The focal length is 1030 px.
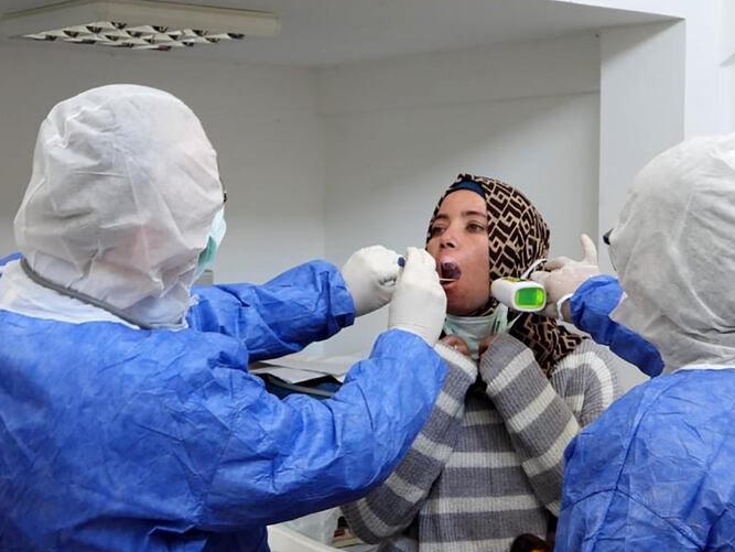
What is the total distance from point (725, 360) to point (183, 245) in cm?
54

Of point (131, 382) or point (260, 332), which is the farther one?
point (260, 332)

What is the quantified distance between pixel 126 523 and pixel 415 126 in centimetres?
143

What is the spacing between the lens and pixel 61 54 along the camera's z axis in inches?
80.5

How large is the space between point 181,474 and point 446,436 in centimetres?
43

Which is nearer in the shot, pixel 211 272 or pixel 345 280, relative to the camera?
pixel 345 280

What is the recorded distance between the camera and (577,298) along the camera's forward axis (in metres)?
1.32

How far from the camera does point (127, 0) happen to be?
1490 mm

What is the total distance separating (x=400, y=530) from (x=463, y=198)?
45 cm

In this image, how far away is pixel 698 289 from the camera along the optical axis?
0.95m

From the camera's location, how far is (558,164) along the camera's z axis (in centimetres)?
198

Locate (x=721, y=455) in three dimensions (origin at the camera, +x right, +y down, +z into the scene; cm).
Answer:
(31, 16, 89)

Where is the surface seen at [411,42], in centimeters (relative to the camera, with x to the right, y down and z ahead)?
(8, -44, 194)

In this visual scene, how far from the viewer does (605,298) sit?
1301mm

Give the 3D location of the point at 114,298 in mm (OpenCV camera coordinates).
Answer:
(-255, 22, 1032)

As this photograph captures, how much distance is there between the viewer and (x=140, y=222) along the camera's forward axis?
99 cm

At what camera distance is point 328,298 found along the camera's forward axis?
4.46 feet

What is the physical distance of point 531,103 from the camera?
78.7 inches

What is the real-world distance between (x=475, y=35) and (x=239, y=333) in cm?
83

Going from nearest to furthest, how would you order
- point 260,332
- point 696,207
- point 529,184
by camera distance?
point 696,207 → point 260,332 → point 529,184

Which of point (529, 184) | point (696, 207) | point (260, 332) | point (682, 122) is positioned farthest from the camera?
point (529, 184)

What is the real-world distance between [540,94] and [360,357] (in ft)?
2.34
